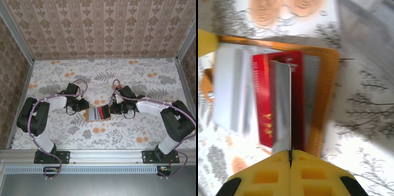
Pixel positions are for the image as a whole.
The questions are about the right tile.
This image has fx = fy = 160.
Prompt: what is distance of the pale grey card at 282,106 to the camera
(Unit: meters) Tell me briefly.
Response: Maybe 0.123 m.

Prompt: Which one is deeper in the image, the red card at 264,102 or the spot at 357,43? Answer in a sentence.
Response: The more distant is the red card at 264,102.

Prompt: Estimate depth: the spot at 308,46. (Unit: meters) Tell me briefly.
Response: Maybe 0.121 m.

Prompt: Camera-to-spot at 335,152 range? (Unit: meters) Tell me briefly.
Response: Approximately 0.122 m.

